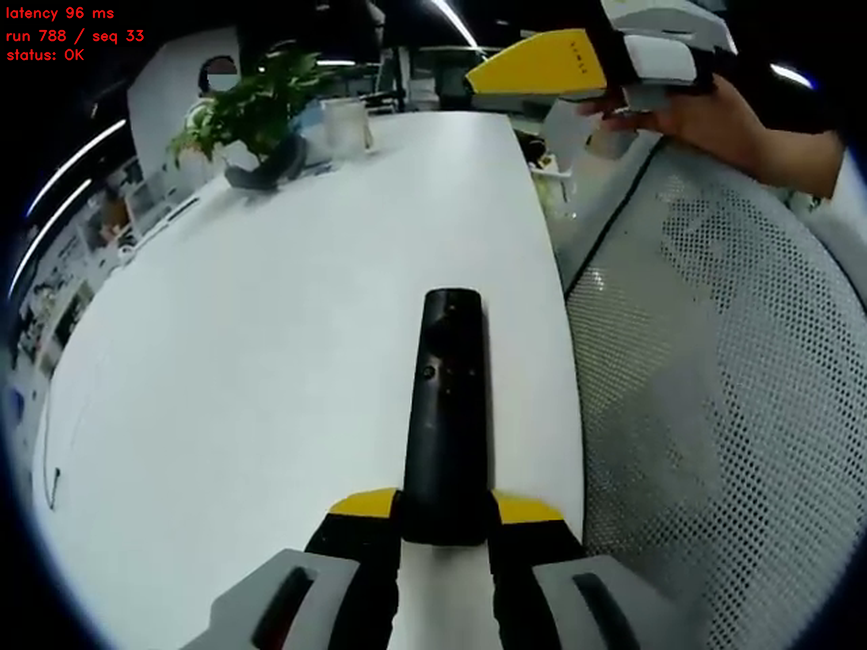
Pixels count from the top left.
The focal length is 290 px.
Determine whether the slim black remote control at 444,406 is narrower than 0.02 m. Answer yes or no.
no
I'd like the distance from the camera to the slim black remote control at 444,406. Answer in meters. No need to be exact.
around 0.13 m
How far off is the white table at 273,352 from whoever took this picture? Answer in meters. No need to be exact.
around 0.18 m
